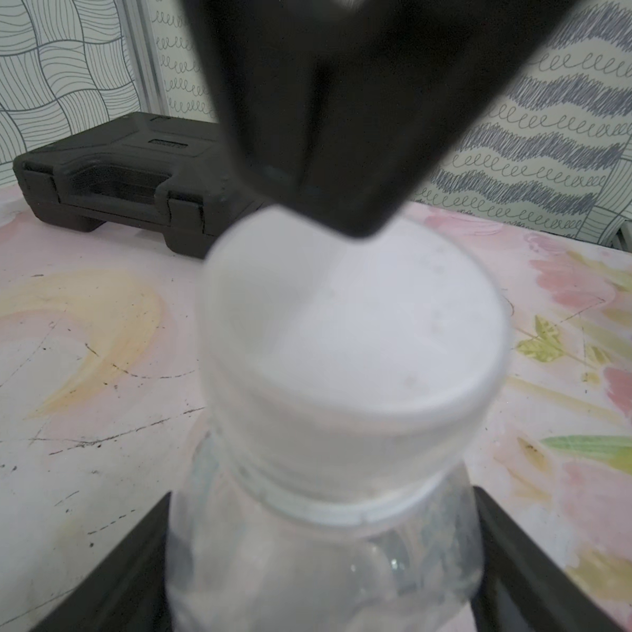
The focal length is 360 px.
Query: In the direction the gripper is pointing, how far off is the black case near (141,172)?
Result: 30.3 cm.
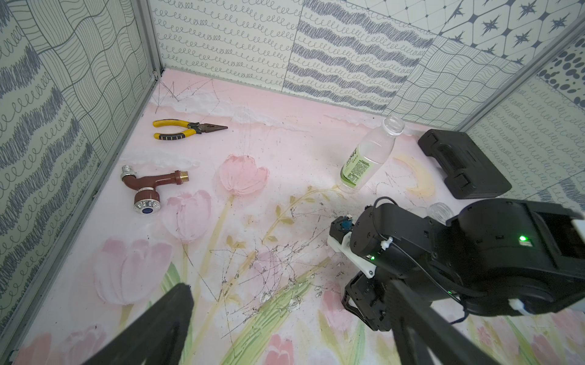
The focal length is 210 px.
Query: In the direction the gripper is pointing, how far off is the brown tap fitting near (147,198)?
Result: 23.4 cm.
